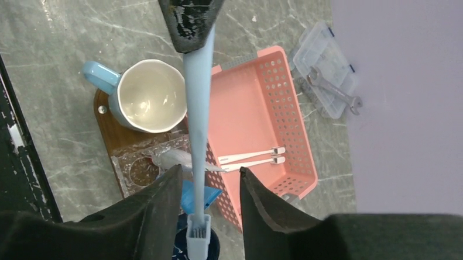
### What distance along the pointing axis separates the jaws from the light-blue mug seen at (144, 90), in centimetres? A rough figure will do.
Approximately 19 cm.

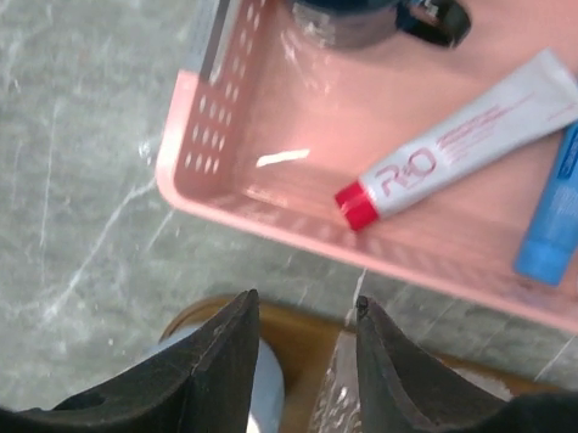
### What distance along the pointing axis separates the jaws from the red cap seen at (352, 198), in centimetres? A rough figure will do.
Approximately 14 cm.

